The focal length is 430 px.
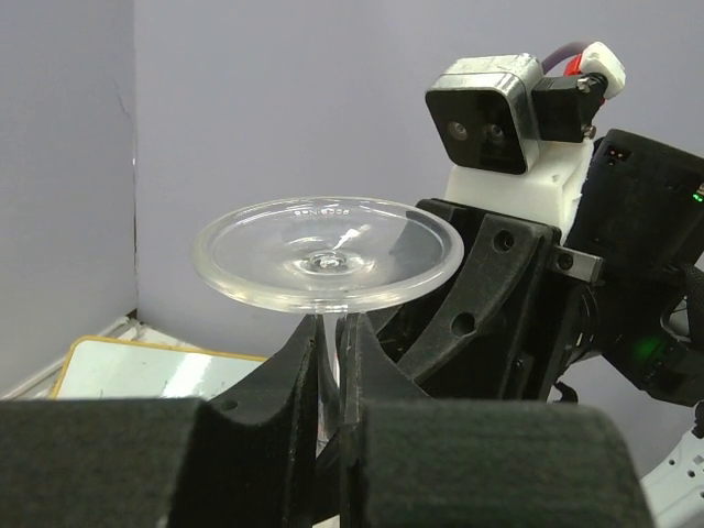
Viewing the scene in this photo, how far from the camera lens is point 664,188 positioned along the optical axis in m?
0.190

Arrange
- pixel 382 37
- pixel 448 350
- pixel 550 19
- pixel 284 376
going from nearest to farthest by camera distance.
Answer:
pixel 284 376, pixel 448 350, pixel 550 19, pixel 382 37

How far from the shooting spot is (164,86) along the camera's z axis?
2.241 ft

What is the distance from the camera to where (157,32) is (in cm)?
65.0

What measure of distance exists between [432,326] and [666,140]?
0.547 m

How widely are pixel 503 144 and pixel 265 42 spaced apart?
55.7 centimetres

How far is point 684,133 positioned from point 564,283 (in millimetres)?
516

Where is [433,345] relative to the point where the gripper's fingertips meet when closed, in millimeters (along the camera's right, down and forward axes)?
(34, 8, 2)

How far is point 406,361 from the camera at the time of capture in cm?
15.3

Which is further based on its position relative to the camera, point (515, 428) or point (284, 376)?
point (284, 376)

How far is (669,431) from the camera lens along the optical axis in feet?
2.256

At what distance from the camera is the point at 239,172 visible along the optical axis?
71.2 cm

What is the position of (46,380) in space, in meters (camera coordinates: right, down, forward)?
(-0.501, 0.178, 0.691)

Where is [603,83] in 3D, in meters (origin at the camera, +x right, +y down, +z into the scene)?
(0.091, -0.069, 0.157)

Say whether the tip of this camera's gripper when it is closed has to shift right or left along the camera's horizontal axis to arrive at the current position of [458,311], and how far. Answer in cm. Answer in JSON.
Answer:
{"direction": "right", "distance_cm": 4.3}

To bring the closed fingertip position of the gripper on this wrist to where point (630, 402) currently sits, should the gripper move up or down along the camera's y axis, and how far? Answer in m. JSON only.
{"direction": "down", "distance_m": 0.194}

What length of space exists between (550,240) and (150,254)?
83.2 cm

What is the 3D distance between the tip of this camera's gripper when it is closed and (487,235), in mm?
65

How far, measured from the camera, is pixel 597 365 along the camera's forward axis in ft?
2.227

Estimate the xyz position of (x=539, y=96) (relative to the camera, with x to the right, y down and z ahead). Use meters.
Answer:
(0.067, -0.063, 0.155)

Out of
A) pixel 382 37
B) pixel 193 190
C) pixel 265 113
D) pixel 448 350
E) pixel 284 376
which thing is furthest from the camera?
pixel 193 190

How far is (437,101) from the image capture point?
0.175 m

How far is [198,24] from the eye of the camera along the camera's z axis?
628mm

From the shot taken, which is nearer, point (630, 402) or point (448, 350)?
point (448, 350)

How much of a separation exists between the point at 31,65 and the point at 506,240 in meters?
0.643

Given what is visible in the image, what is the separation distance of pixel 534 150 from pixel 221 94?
2.009 feet
